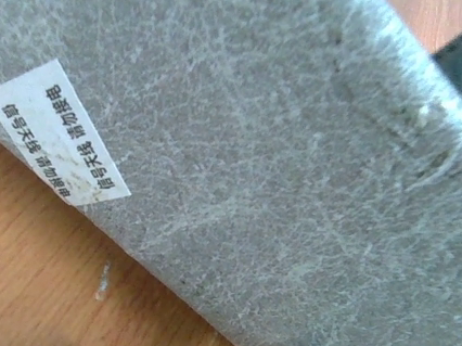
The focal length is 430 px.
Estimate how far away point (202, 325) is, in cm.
12.2
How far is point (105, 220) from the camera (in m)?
0.086
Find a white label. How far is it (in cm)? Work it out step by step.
Pixel: (39, 109)
Edges: (20, 76), (89, 203)
Size in pixels = sqrt((89 - 20)**2 + (203 - 76)**2) = 145 px
Actual size ~ 2.6 cm
Depth = focal length * actual size / size in pixels = 430 * 2.6 / 145 = 7.7 cm
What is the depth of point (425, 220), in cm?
6.2
